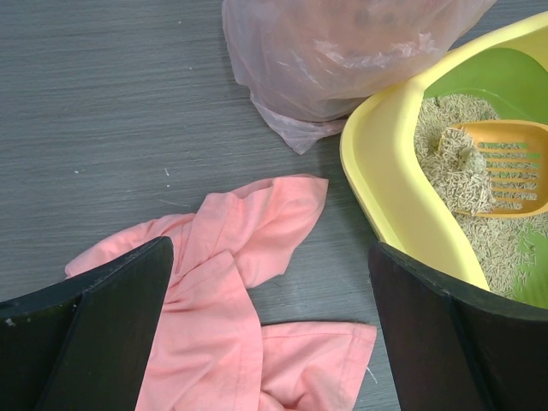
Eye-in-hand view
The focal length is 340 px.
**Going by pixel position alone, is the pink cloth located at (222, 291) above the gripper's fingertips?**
no

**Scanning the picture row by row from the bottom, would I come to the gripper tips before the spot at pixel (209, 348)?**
no

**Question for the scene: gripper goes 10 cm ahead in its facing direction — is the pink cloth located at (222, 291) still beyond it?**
no

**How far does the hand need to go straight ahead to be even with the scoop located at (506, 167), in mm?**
189

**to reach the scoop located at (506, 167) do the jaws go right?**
yes

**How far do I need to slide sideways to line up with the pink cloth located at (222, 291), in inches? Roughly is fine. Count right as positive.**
-2

